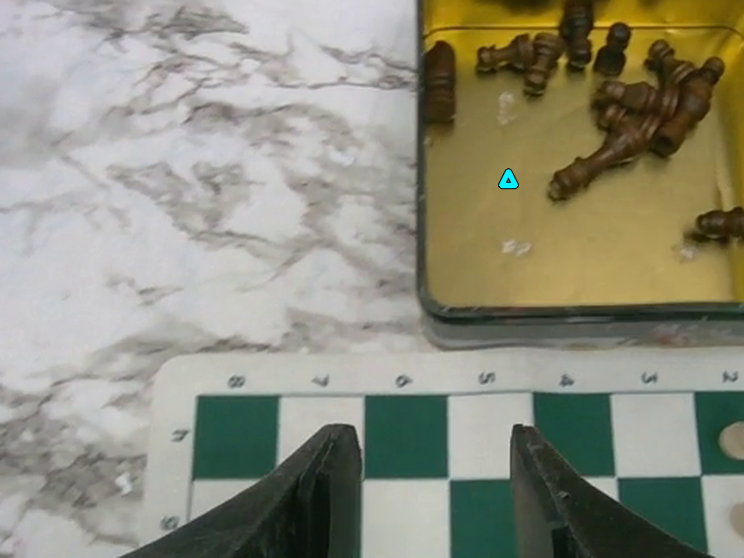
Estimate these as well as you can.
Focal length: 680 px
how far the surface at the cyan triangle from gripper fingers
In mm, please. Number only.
209
